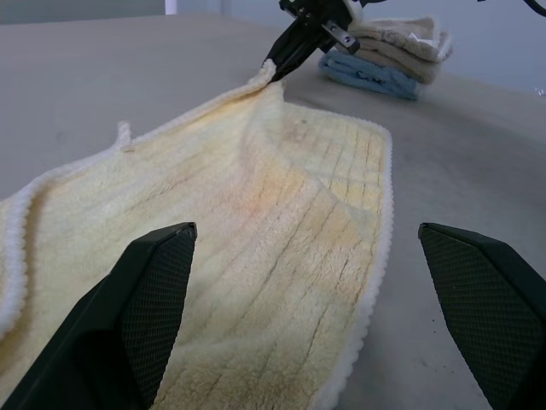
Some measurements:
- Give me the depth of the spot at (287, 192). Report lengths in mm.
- 212 millimetres
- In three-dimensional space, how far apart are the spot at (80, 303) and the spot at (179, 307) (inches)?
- 1.1 inches
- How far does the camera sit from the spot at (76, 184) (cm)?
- 21.5 centimetres
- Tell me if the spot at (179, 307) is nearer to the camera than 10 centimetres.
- yes
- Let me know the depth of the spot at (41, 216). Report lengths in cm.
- 18.7 centimetres
